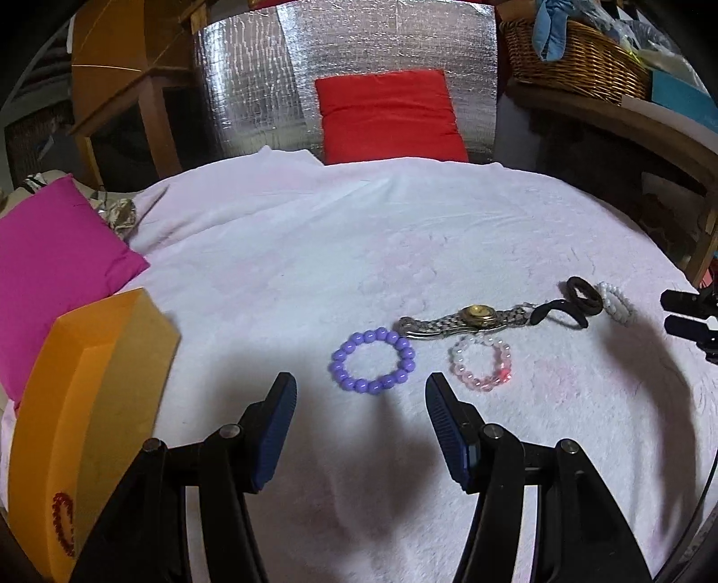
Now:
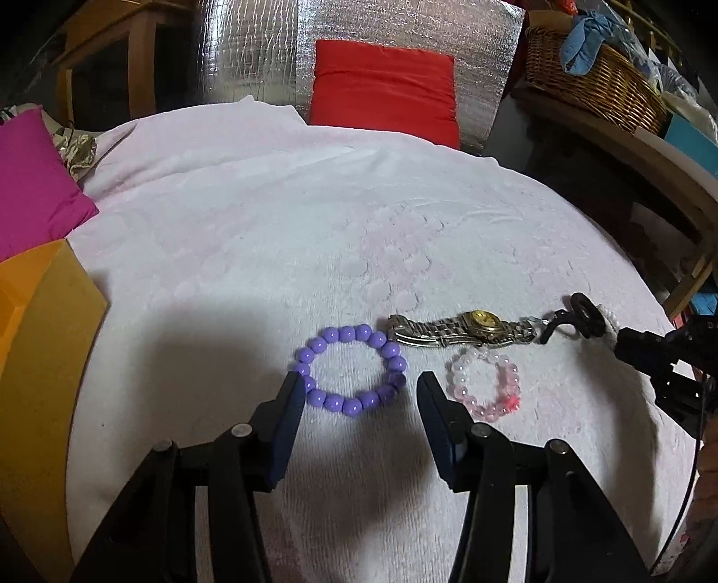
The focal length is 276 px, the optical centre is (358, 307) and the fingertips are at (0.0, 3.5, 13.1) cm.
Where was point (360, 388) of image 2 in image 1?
[381, 374]
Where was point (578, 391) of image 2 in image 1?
[576, 362]
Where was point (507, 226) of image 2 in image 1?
[510, 227]
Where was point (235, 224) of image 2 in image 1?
[276, 264]
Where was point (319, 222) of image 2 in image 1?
[344, 254]
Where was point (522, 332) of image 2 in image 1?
[515, 316]
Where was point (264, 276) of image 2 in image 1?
[303, 302]
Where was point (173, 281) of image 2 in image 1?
[232, 315]
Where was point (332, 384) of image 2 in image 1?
[361, 374]
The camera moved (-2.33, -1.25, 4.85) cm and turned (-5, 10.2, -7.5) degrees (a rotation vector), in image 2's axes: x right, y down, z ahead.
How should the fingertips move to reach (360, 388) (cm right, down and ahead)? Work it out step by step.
Match in image 1: (381, 374)
Lens distortion: small
Without the rotation = (381, 374) rotated by (5, -10.2, 7.5) degrees = (325, 348)
Shift in y = 348 − 388 = -40 px
Pixels from centre = 348 − 307 = 41 px
Depth = (focal length × move down − pixels from centre × move ahead) / shift = (276 × (-1.25) − 41 × 4.85) / (-40) = (-345 − 198.85) / (-40) = -543.85 / (-40) = 13.6 cm
Right of the camera = (x − centre x) × depth / focal length = (360 − 358) × 13.6 / 276 = 0.1 cm
Down from the camera = (y − centre y) × depth / focal length = (388 − 307) × 13.6 / 276 = 4.0 cm
From the fingertips = (right, down, depth) − fingertips = (0.1, 4.0, 13.6) − (0.0, 3.5, 13.1) = (0.1, 0.5, 0.5) cm
Between the fingers? yes
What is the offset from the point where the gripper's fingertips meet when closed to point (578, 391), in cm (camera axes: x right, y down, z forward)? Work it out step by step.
Match in image 1: (576, 362)
Lens distortion: too large to triangulate
Depth by eye ≈ 14.2 cm
Right of the camera ≈ 15.5 cm
Down from the camera ≈ 5.9 cm
From the fingertips = (right, down, depth) − fingertips = (15.5, 5.9, 14.2) − (0.0, 3.5, 13.1) = (15.5, 2.4, 1.1) cm
Between the fingers? no
